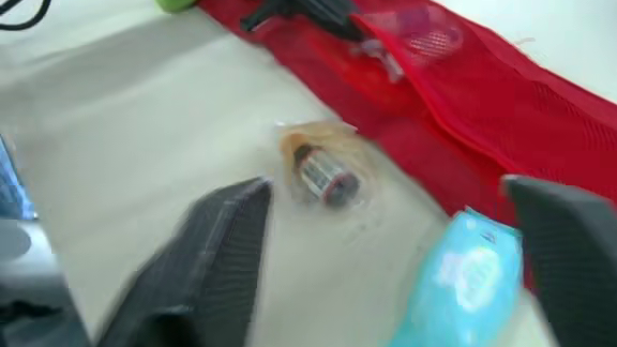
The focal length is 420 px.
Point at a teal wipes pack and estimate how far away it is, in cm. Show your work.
Position in the image: (463, 301)
Edge pixels: (418, 280), (505, 324)
Apparent size = √((505 − 418)² + (324 − 280)²) = 97 px
Physical size ≈ 4.8 cm
Depth = focal length × physical size ÷ apparent size = 420 × 4.8 ÷ 97 = 20.8 cm
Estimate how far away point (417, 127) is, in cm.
30.7
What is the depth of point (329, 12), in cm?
33.6
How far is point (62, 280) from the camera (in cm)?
24.6
